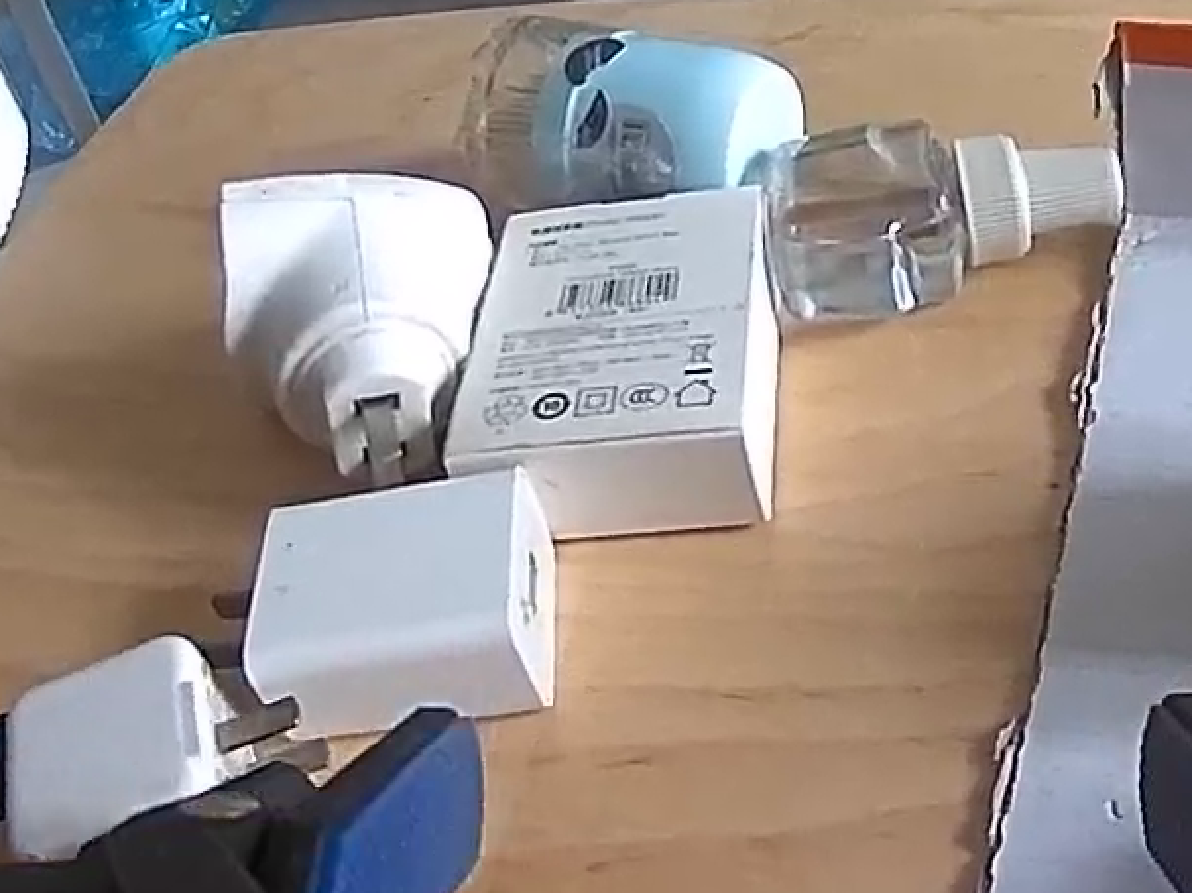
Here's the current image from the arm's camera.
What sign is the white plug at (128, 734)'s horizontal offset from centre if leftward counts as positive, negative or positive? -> Positive.
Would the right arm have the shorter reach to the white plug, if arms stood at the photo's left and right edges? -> No.
